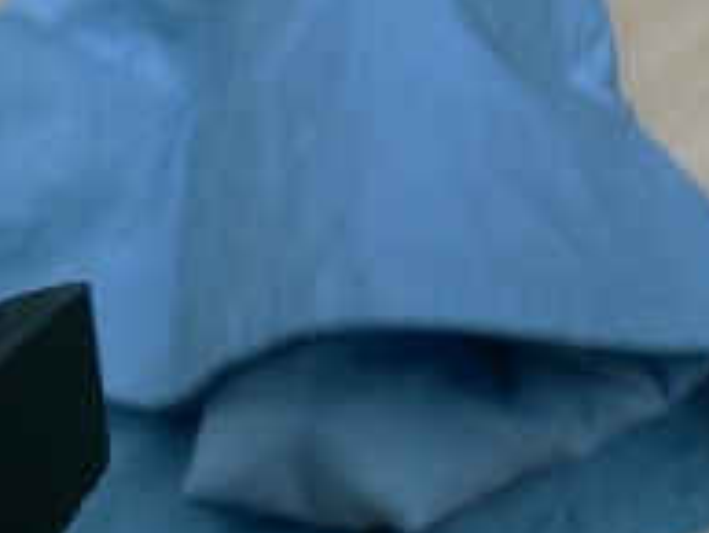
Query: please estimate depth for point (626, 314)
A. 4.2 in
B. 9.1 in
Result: A
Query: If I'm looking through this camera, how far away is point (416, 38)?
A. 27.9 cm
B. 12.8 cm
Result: B
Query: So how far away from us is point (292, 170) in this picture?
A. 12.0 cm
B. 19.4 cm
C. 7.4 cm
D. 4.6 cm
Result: A
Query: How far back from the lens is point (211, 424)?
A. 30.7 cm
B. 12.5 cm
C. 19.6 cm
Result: B
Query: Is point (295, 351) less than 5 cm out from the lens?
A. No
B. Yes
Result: A
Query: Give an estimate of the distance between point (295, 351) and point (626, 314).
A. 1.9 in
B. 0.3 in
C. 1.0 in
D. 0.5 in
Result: A
